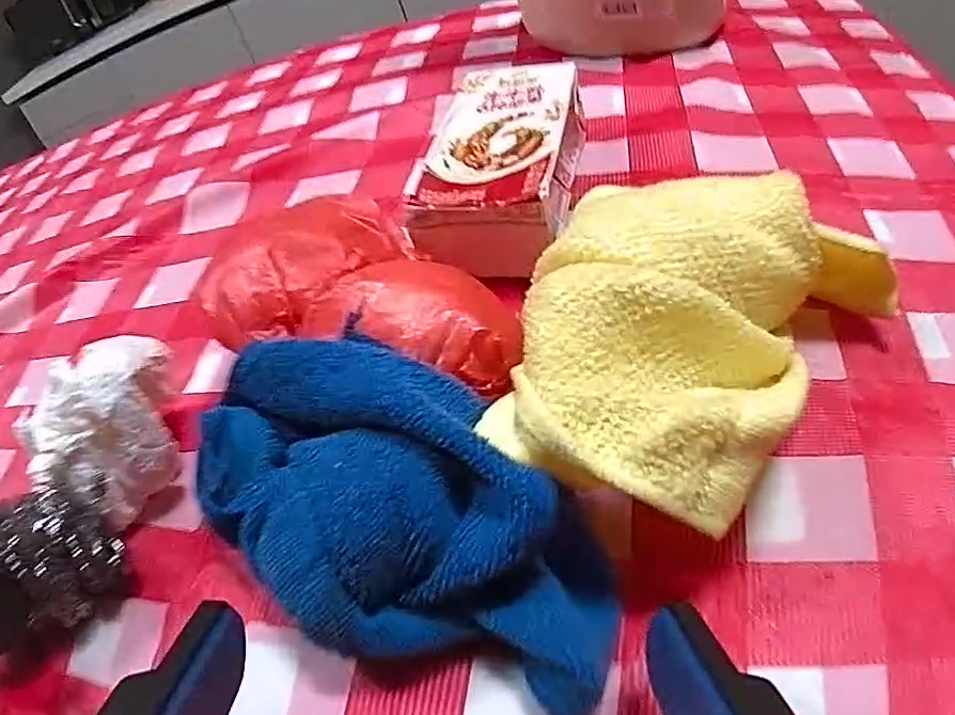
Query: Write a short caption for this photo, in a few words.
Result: Crumpled household items on a checked tablecloth
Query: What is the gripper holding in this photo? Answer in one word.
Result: Nothing
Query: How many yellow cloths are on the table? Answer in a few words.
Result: Just one
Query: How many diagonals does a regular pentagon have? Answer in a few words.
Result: Five diagonals
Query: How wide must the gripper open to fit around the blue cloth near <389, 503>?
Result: 63 millimeters
